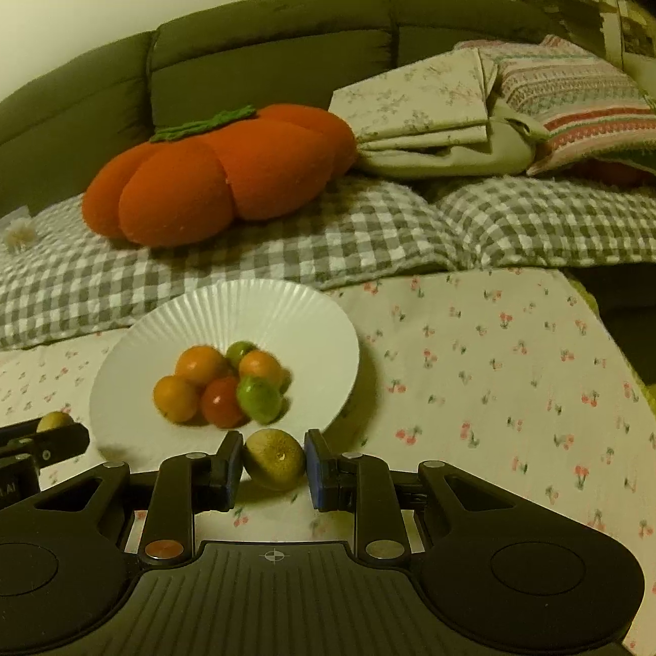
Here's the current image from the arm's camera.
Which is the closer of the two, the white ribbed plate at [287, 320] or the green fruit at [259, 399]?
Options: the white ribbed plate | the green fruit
the green fruit

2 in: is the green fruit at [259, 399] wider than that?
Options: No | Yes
No

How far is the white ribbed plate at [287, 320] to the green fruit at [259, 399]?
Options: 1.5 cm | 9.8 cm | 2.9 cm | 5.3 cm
9.8 cm

